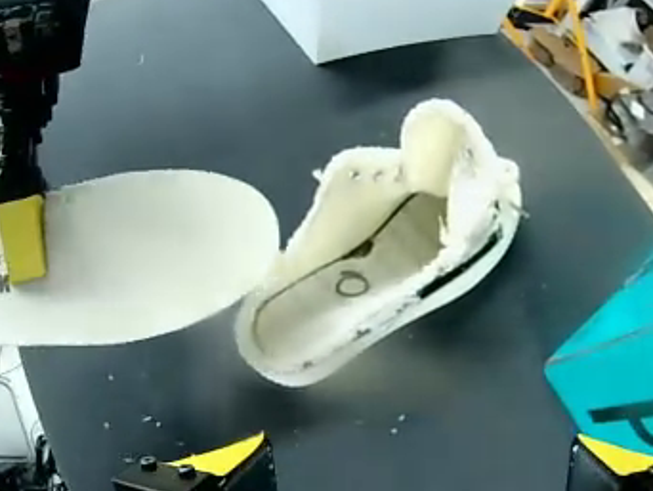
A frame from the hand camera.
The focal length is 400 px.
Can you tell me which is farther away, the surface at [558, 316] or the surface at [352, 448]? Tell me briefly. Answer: Farther: the surface at [558, 316]
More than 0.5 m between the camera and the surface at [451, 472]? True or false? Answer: false
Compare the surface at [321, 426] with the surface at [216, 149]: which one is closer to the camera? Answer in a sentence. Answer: The surface at [321, 426] is closer.
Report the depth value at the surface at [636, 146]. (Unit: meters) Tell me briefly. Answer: Close to 1.220 m.
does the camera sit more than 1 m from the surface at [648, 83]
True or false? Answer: true
